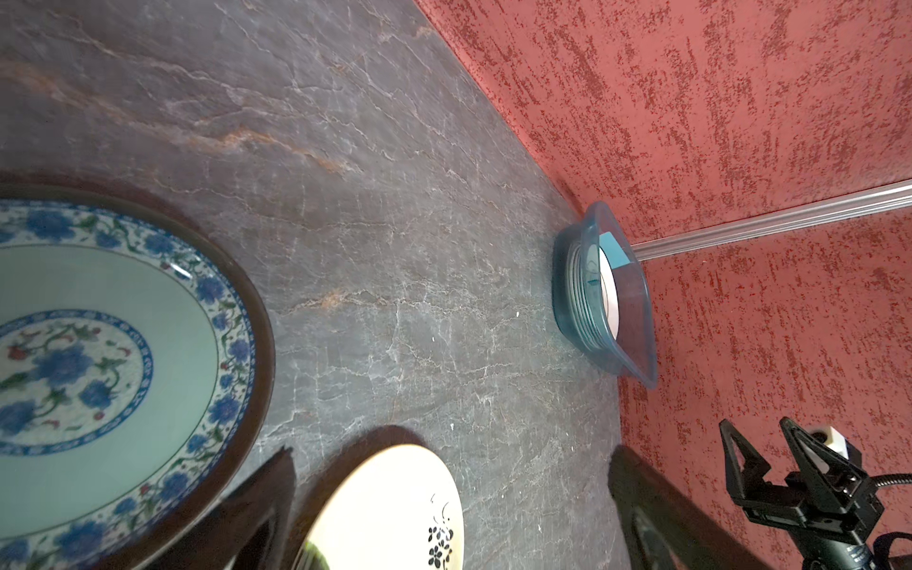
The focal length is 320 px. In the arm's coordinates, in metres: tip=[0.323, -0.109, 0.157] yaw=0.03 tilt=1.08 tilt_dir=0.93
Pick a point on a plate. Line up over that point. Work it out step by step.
Plate: pixel (387, 521)
Spot straight below the gripper: (267, 432)
Gap right in the image ≈ 0.100 m
Gap up in the image ≈ -0.068 m
Image right, in the arm's axes = (cos(yaw), sin(yaw)) = (cos(0.03), sin(0.03)) = (1.000, 0.030)
Image up, in the arm's axes = (-sin(yaw), cos(yaw)) = (-0.030, 1.000)
Move = gap right * image right + gap up * image up = 0.100 * (1.000, 0.030) + (-0.068) * (-0.030, 1.000) = (0.102, -0.065) m
Goal = tip + move = (0.323, -0.109) + (0.102, -0.065) = (0.425, -0.174) m
Distance to move = sqrt(0.102^2 + (-0.065)^2) = 0.121 m
Lined up to begin with (within 0.02 m)? 0.121 >= 0.02, so no
